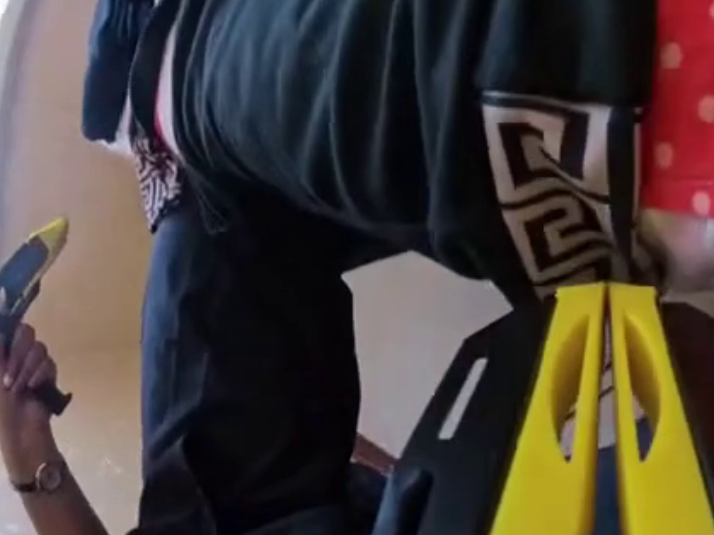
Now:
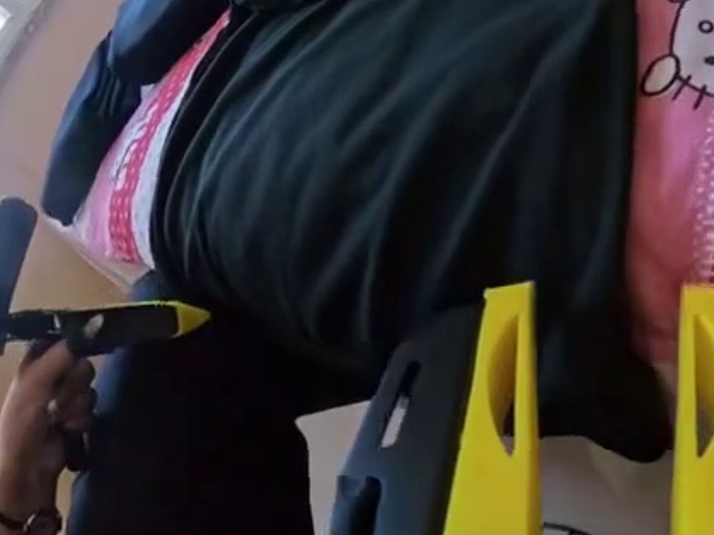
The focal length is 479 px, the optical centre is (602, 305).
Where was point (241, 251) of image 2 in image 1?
[242, 132]
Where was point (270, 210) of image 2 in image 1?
[256, 91]
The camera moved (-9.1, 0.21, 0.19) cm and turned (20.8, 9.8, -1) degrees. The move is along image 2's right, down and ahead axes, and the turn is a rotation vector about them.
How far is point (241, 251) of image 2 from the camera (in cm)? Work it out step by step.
In image 1: (242, 132)
Lens distortion: too large to triangulate
Depth by eye ~ 32.0 cm
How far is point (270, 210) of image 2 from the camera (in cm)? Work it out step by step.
In image 1: (256, 91)
Lens distortion: too large to triangulate
Depth by eye ~ 30.5 cm
